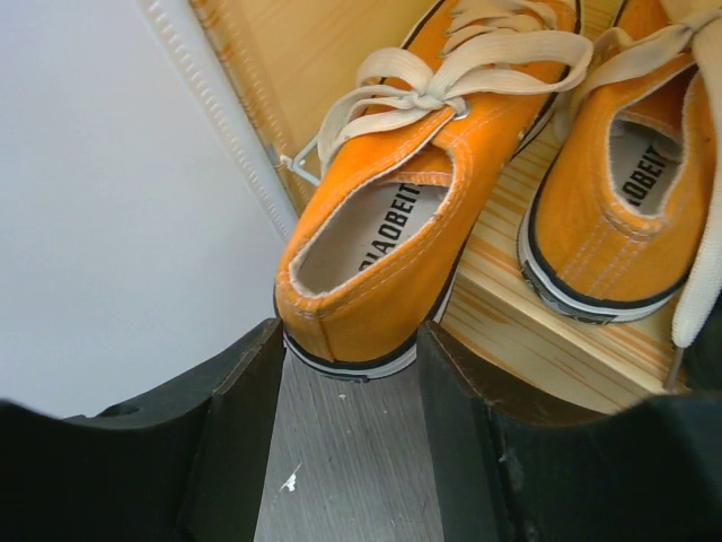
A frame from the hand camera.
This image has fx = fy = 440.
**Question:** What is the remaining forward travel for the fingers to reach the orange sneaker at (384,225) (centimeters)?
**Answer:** 5.8cm.

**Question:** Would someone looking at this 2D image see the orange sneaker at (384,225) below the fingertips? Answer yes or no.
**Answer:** No.

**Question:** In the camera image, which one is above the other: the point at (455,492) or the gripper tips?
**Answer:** The gripper tips.

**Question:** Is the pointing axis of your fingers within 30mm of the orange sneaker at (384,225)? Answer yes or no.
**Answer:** Yes

